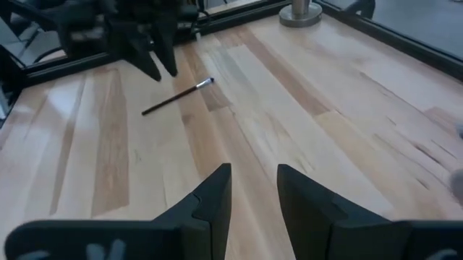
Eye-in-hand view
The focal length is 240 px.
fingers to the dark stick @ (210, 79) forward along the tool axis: 34.0 cm.
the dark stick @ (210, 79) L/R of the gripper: Left.
